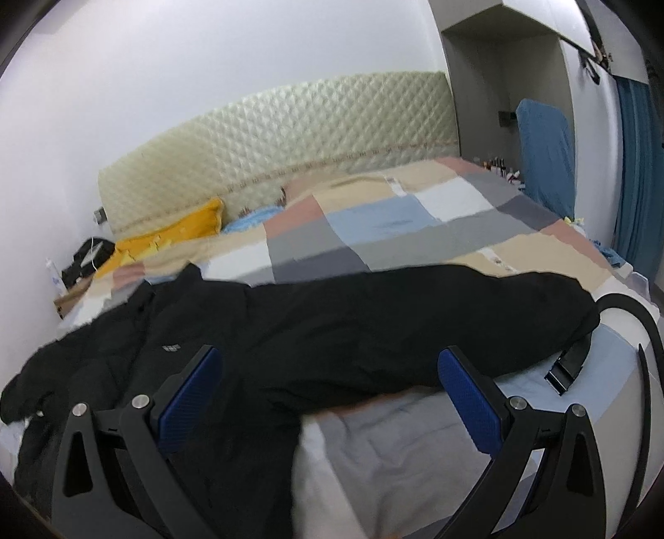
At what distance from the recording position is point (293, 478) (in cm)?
18.3

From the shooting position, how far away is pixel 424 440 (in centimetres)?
20.2

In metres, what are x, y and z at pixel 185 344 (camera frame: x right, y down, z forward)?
(-0.224, 0.114, 0.334)

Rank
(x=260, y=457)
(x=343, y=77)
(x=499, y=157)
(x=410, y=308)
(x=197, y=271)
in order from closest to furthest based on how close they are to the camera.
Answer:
1. (x=260, y=457)
2. (x=410, y=308)
3. (x=197, y=271)
4. (x=343, y=77)
5. (x=499, y=157)

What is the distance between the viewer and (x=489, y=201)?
0.626 meters

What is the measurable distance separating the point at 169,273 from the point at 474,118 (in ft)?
4.670

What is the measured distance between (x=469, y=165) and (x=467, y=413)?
91.7 centimetres

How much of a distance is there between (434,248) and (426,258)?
4.1 cm

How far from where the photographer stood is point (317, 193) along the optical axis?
76.7 cm

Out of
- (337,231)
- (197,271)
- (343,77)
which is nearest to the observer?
(197,271)

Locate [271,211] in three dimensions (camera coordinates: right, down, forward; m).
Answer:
(-0.224, -0.215, 0.919)

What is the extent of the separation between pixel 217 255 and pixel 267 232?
16.7 cm

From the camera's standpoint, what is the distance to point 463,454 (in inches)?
6.91

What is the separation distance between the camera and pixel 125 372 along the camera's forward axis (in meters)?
0.294

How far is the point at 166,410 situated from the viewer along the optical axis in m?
0.060

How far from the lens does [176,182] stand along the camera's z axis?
93.1cm

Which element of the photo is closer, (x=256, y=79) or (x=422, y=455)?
(x=422, y=455)

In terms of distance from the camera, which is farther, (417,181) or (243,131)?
(243,131)

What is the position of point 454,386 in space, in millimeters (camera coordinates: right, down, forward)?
(51, 49, 90)

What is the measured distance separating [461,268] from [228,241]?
687mm

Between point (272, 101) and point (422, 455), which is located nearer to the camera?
point (422, 455)

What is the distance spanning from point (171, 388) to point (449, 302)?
259 mm

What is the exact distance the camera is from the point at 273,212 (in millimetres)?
917
